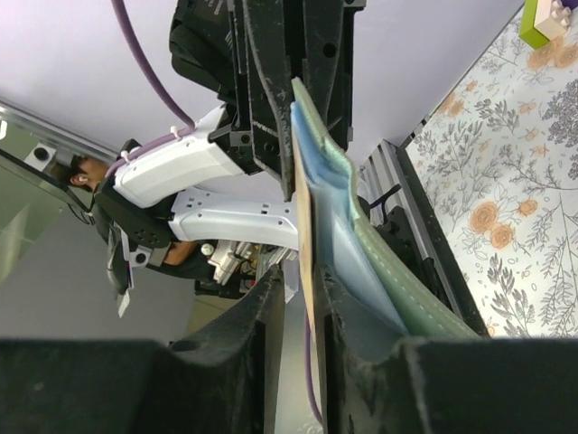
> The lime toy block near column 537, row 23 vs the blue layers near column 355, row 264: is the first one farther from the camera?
yes
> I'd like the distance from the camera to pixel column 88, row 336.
212.2 cm
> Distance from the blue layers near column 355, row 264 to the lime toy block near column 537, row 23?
49.7 cm
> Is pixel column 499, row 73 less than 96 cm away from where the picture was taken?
yes
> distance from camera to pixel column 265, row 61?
20.2 cm
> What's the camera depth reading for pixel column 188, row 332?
232.9 cm
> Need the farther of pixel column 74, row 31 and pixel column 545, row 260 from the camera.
pixel column 74, row 31
